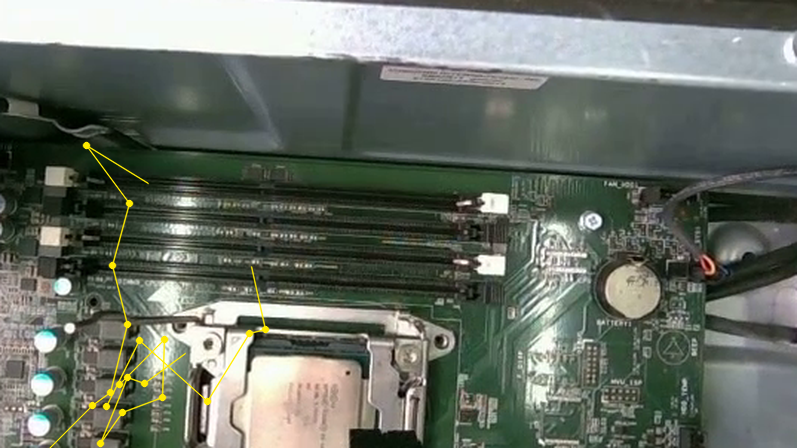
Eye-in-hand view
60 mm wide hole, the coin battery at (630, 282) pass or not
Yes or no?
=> yes
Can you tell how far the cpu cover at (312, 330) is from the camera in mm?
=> approx. 208 mm
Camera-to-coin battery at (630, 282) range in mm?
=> approx. 206 mm
